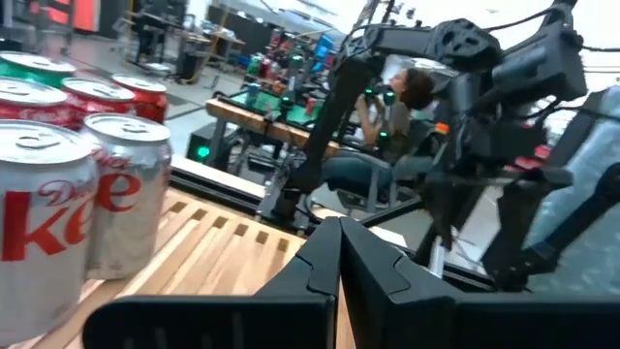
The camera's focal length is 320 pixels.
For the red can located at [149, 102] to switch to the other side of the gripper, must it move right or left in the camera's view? Right
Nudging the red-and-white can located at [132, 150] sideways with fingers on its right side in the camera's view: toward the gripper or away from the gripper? Away from the gripper
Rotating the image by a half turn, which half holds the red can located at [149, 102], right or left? Right
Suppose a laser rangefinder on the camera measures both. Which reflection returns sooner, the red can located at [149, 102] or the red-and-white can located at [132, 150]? The red-and-white can
